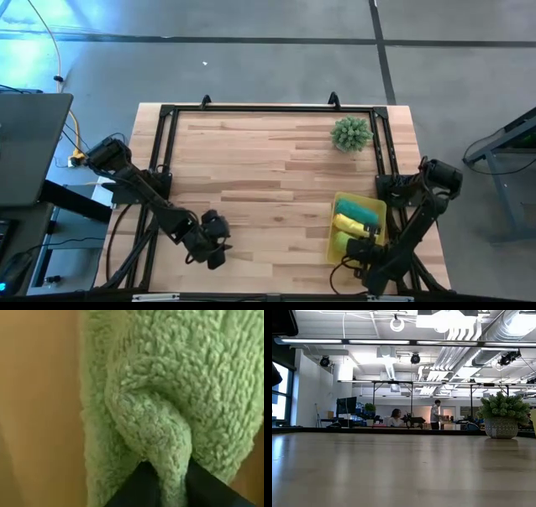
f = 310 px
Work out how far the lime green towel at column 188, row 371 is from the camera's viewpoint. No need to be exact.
Around 9 cm.
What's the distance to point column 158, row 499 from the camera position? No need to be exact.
Around 8 cm.
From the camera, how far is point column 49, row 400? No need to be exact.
Around 12 cm.
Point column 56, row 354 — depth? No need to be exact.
Around 13 cm.
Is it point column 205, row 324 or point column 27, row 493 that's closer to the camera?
Point column 205, row 324.
